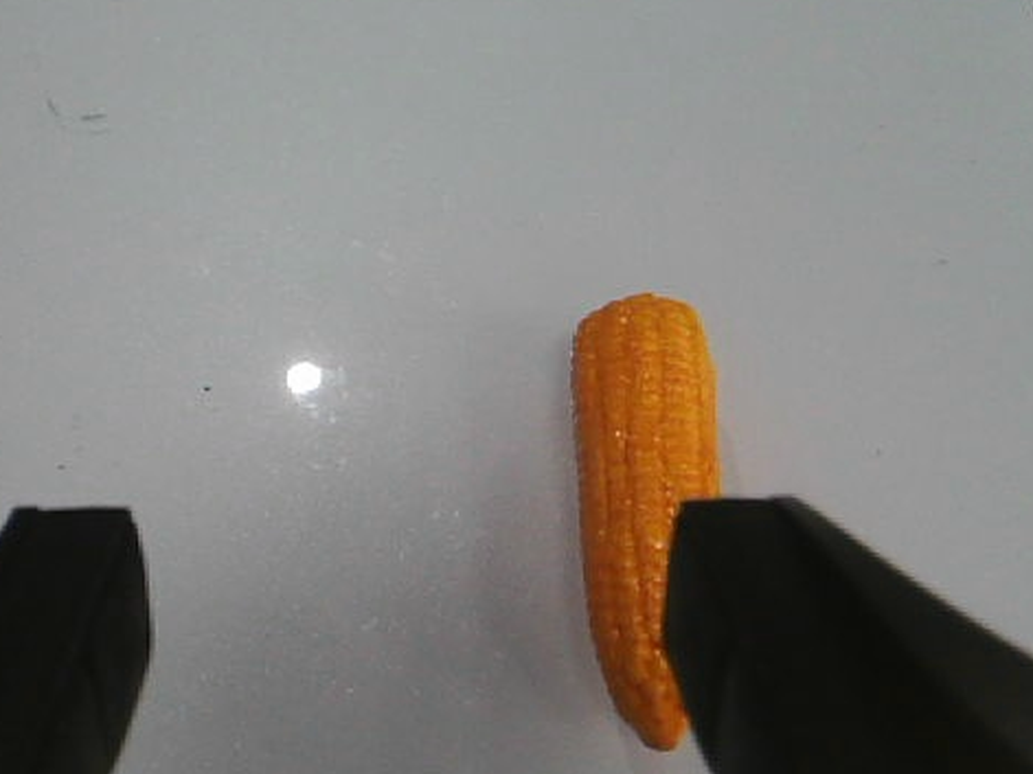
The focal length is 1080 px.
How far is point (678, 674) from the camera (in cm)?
10.9
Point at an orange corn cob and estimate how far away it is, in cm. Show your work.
Location: (645, 494)
Edges: (639, 294), (665, 750)
Apparent size = √((665 − 639)² + (750 − 294)²) = 457 px
True size ≈ 13.5 cm
Distance = focal length × true size / apparent size = 1080 × 13.5 / 457 = 31.9 cm
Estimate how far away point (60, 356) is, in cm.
40.9
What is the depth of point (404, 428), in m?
0.38
